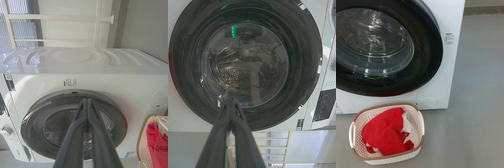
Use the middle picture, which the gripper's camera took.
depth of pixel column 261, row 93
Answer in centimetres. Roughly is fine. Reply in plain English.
43 cm, roughly.

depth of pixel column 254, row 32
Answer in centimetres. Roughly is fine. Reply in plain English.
34 cm, roughly.

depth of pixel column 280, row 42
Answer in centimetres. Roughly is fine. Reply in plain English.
35 cm, roughly.

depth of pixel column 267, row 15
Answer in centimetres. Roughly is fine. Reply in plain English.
30 cm, roughly.

